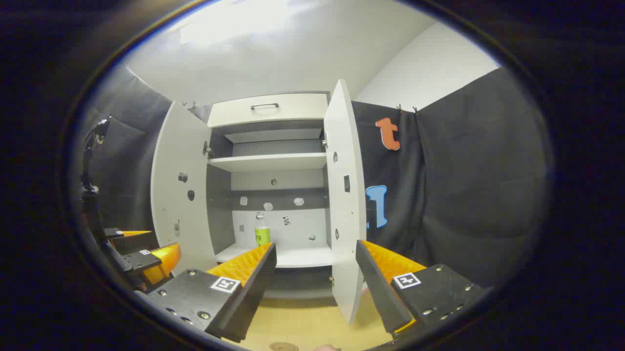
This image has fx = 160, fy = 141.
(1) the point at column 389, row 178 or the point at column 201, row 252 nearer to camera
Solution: The point at column 201, row 252.
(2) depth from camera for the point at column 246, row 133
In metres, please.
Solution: 0.614m.
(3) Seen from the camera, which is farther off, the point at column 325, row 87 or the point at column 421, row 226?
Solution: The point at column 325, row 87.
